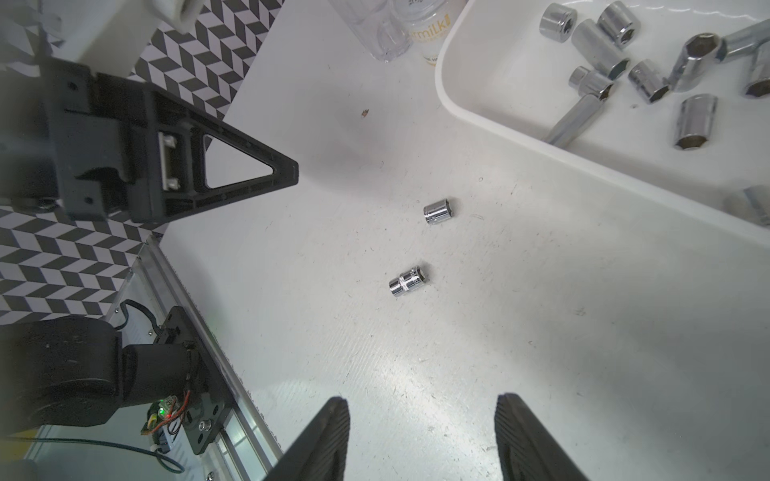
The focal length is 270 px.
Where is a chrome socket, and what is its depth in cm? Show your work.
Location: (699, 107)
Edges: (689, 149), (701, 94)
Size in the image = sqrt((701 - 689)**2 + (149 - 94)**2) = 56 px
Actual size ~ 3.3 cm
Distance = focal length * actual size / size in the image = 270 * 3.3 / 56 = 15.9 cm
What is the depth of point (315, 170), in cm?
32.4
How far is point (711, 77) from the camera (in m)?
0.172
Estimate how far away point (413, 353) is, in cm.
21.8
